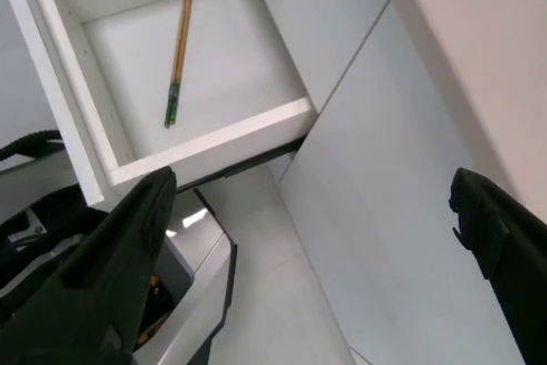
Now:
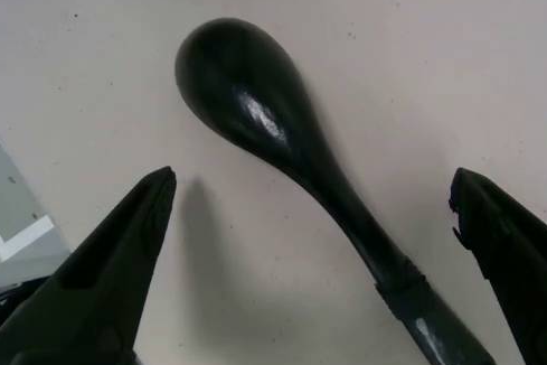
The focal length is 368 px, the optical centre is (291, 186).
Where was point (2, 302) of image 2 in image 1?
[20, 248]
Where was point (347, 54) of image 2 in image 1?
out of view
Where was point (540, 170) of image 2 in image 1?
out of view
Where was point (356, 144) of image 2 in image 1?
out of view
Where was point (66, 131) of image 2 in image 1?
[477, 27]
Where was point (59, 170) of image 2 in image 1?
[470, 55]
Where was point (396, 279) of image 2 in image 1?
out of view
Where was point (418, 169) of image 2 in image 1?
out of view
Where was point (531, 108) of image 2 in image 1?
out of view
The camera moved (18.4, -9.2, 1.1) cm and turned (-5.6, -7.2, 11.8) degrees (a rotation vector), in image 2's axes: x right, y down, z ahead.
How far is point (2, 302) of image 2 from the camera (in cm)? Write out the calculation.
Same point in image 1: (20, 248)
Lens distortion: small
Corrected for the turn = (20, 248) rotated by (5.6, 7.2, -11.8) degrees = (102, 253)
Disparity in x = 102 − 2 = 100 px
Pixels from centre = 102 − 291 = -189 px
Depth = (focal length × move right − pixels from centre × move ahead) / disparity = (368 × 18.4 − (-189) × 1.1) / 100 = (6771.2 − (-207.9)) / 100 = 6979.1 / 100 = 69.8 cm
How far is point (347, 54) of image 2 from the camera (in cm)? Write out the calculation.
Same point in image 1: out of view, so can't triangulate
Depth ≈ 14.7 cm
